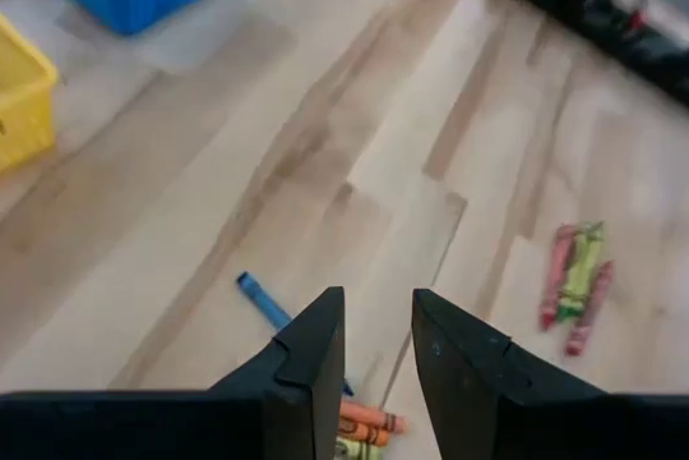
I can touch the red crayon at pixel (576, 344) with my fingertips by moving 5.9 in right, 4.4 in down and 5.7 in forward.
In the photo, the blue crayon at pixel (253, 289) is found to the left of the gripper.
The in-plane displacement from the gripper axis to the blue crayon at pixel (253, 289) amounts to 2.4 in left and 2.2 in down.
